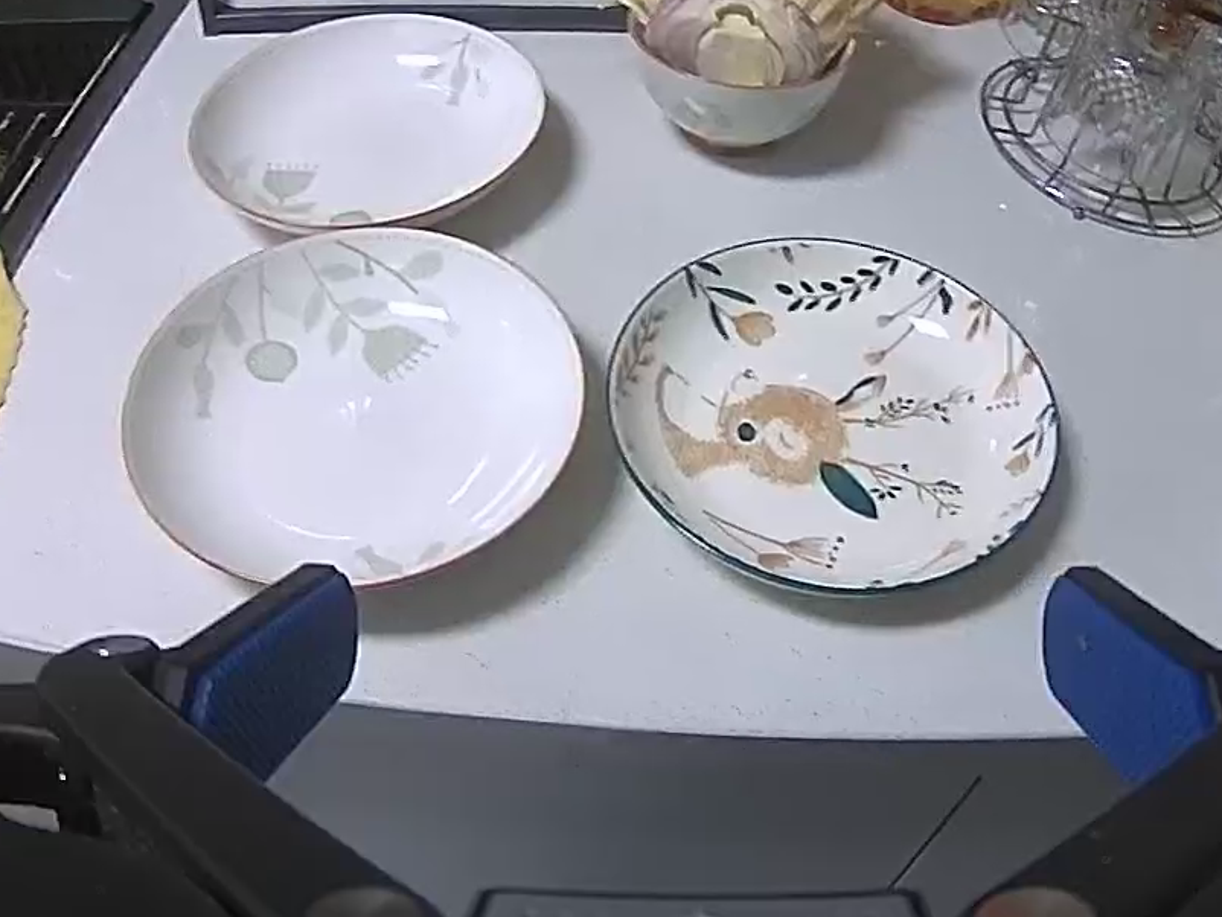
Operator: The plate at (828, 413) sits toward which compass direction, west or east, if this photo was taken with the camera level and looking south?
Robot: West
Operator: If this photo were cut into a left photo and a right photo, which one, right or left, would the plate at (828, 413) mostly be missing from?
Robot: Left
